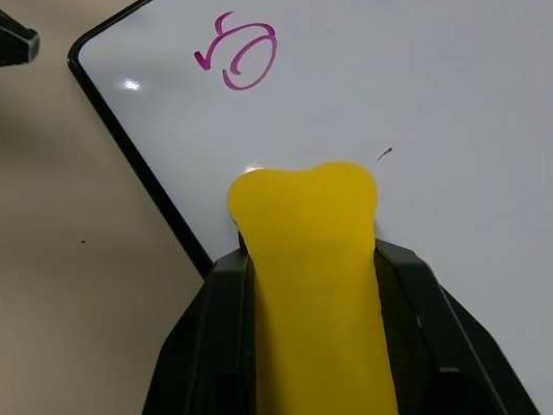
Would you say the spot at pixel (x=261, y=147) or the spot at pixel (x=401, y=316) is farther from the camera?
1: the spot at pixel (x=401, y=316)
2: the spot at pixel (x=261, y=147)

2: the spot at pixel (x=261, y=147)

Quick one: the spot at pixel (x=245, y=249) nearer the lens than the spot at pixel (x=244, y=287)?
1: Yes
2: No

2: No

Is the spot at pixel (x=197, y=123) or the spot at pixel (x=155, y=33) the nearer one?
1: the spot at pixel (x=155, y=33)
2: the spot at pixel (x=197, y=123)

2: the spot at pixel (x=197, y=123)

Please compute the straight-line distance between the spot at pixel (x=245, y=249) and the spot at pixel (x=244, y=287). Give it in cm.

2.1 centimeters

